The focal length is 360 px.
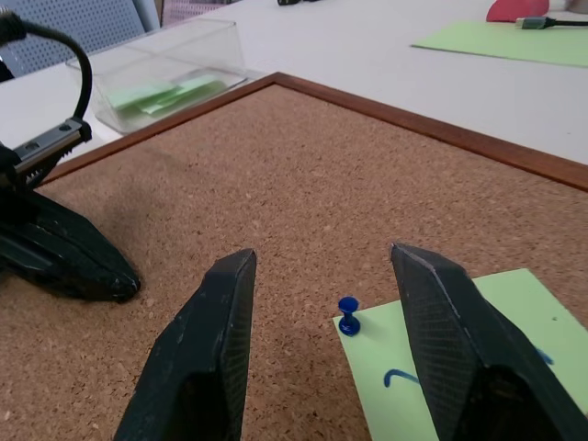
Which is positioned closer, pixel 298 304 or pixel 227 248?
pixel 298 304

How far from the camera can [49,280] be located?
14.7 cm

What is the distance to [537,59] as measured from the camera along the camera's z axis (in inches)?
11.95

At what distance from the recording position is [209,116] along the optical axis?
0.296m

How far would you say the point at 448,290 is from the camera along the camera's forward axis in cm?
7.4

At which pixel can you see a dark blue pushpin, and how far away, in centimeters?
[349,316], 12.3 centimeters

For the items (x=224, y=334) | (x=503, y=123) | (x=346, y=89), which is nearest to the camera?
(x=224, y=334)

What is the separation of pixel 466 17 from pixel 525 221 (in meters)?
0.373

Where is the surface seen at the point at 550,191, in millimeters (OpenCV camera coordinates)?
(124, -14, 168)

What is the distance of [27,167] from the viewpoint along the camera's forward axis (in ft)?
0.538

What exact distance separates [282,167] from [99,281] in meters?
0.117

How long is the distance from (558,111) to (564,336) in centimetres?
18.5

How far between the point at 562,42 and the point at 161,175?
367mm

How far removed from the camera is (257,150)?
0.784 feet

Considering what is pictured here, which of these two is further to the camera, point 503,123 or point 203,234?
point 503,123

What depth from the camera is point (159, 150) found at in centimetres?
26.3

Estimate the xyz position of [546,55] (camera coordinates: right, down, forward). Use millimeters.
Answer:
(222, -143, 306)

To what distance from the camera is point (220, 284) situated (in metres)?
0.078
